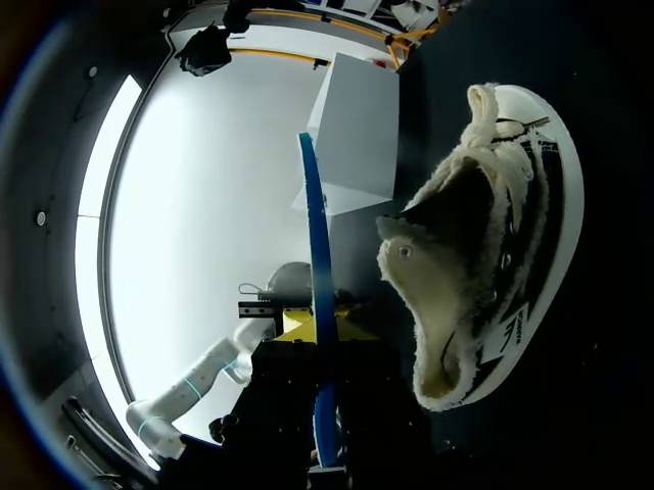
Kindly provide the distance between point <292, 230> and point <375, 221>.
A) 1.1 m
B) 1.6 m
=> A)
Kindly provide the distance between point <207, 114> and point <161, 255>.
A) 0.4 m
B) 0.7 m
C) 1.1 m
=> C)
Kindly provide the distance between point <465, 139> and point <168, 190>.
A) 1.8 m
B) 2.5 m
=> A)
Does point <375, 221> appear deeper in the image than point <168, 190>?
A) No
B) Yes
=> A)
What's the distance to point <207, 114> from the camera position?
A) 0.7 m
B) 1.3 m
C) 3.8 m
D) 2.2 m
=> B)
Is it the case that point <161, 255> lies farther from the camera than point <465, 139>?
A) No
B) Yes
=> B)
